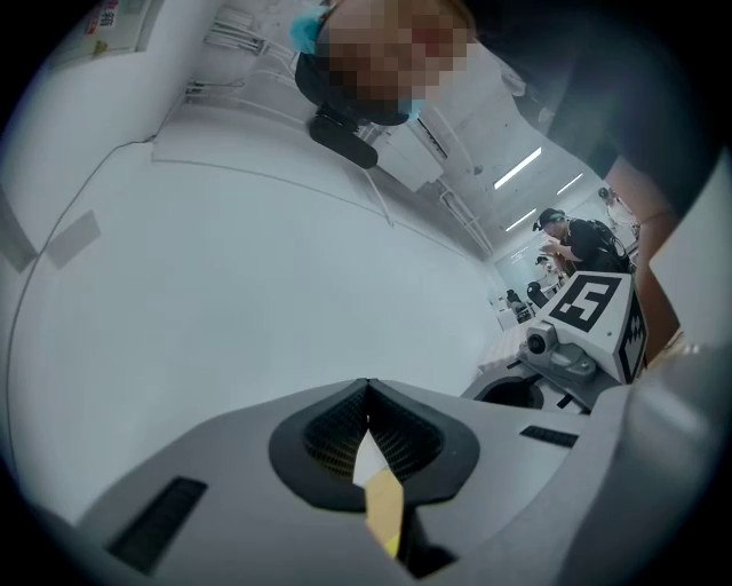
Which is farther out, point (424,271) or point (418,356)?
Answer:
Point (424,271).
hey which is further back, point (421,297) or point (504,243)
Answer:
Point (504,243).
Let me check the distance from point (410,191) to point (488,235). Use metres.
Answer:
Roughly 3.69 meters.
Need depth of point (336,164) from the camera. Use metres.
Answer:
Roughly 1.46 meters.
